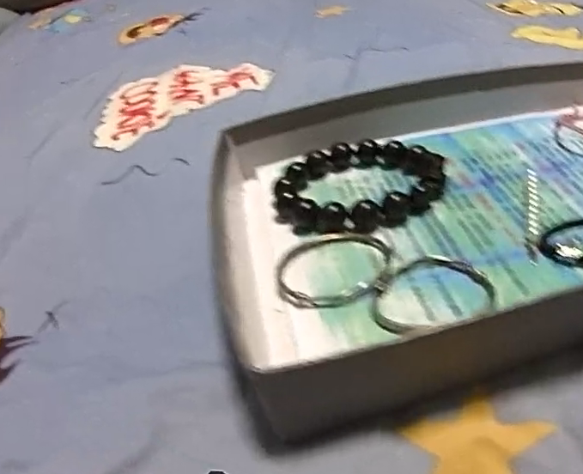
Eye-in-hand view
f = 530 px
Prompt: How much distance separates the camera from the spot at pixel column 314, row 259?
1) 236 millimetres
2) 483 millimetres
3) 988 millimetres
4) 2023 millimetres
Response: 1) 236 millimetres

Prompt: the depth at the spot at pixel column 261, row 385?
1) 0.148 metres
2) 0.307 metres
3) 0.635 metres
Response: 1) 0.148 metres

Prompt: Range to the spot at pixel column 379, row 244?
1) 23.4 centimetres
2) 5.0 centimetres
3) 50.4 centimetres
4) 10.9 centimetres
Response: 1) 23.4 centimetres

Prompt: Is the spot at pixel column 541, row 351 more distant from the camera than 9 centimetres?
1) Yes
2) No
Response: 1) Yes

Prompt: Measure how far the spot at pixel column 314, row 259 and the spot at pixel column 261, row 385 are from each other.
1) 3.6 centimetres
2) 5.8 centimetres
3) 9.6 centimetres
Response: 3) 9.6 centimetres

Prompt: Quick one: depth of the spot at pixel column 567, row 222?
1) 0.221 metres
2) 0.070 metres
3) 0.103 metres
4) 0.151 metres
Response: 1) 0.221 metres

